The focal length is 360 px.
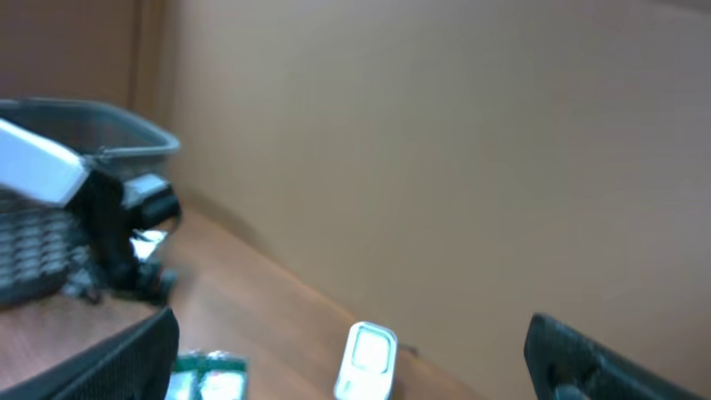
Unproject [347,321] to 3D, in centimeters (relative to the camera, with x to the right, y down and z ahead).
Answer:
(-1.1, 28.3, 83.2)

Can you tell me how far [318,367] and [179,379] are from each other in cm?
24.5

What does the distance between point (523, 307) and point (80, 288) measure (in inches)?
28.53

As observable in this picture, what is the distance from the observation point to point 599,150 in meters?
0.557

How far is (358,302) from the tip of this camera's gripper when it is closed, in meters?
0.787

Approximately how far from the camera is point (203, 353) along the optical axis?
0.637m

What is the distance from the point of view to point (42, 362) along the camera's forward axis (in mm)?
536

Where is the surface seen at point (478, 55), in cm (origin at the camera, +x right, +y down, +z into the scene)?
(21.8, -24.8, 61.7)

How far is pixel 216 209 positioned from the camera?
1052 mm

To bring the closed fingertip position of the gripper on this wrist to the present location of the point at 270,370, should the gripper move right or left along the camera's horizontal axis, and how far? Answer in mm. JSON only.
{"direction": "left", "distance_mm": 147}

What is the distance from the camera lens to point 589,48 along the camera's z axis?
0.537 meters

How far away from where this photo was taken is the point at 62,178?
35.7 centimetres

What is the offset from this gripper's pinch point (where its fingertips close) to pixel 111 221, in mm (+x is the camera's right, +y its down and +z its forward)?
(-279, -9, 321)

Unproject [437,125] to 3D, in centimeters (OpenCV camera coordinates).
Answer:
(16.0, -13.9, 67.7)

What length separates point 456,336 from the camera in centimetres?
74.3

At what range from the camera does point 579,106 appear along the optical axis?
558 millimetres

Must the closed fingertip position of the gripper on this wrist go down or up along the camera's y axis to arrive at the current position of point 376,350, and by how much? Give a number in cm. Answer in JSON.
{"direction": "down", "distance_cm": 24.6}

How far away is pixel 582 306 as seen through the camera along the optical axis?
2.010 feet

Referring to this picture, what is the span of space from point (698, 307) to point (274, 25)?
93.4 centimetres

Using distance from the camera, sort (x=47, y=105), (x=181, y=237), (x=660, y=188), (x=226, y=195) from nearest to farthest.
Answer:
1. (x=660, y=188)
2. (x=47, y=105)
3. (x=181, y=237)
4. (x=226, y=195)

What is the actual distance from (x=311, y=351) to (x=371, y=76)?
22.27 inches

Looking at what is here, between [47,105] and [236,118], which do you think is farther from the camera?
[236,118]

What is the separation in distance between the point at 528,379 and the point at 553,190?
0.369m

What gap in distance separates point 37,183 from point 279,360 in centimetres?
49.0

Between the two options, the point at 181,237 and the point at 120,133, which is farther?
the point at 181,237

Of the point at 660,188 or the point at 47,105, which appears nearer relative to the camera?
the point at 660,188

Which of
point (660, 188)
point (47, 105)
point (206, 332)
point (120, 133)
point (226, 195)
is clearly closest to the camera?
point (660, 188)
